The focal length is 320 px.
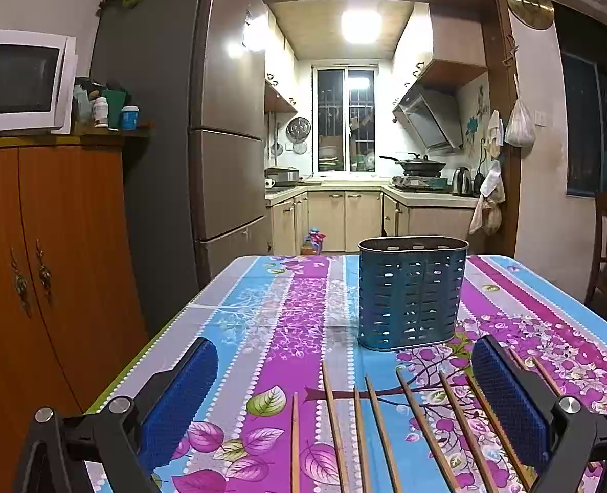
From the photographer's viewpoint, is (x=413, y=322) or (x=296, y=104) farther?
(x=296, y=104)

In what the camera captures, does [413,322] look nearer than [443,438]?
No

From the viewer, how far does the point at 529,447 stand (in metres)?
0.055

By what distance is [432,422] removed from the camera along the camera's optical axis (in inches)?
10.33

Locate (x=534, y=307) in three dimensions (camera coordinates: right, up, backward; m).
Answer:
(0.425, -0.116, -0.462)

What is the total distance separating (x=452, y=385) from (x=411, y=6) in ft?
8.805

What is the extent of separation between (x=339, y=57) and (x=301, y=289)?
3523 mm

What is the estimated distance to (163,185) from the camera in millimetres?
952

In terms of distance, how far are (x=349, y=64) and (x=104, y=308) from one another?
144.70 inches

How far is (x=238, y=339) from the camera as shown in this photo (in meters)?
0.447

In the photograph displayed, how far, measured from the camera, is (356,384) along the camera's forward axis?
338mm

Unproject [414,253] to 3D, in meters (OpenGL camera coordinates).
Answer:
(0.135, -0.009, -0.366)

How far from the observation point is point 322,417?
29.0 cm

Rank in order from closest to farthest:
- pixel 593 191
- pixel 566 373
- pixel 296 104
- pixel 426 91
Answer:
pixel 566 373 < pixel 593 191 < pixel 426 91 < pixel 296 104

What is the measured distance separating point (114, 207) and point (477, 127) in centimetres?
214.6

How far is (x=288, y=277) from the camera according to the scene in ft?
2.302

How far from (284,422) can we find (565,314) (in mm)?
516

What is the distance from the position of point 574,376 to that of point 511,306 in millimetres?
227

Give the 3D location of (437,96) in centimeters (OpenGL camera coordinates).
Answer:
(103.1, 119.5, -212.2)

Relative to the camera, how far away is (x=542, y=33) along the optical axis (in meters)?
1.109

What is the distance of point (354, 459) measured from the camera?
23.2 centimetres

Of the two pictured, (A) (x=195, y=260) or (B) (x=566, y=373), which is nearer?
(B) (x=566, y=373)

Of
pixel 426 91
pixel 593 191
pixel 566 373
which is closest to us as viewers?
pixel 566 373
